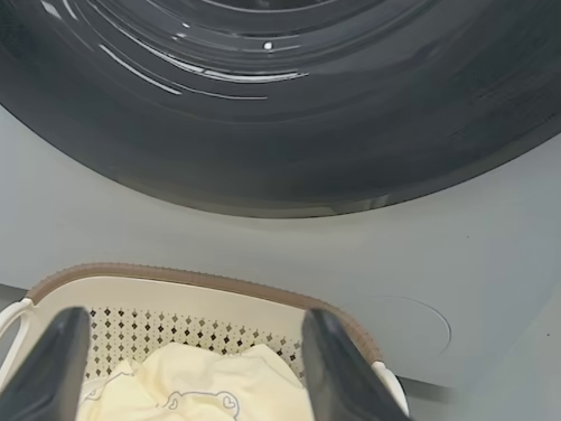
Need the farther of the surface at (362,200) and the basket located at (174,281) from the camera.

That's the basket located at (174,281).

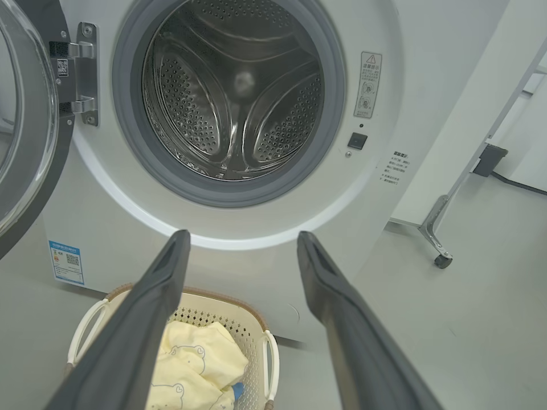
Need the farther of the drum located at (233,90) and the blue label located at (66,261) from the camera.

That's the blue label.

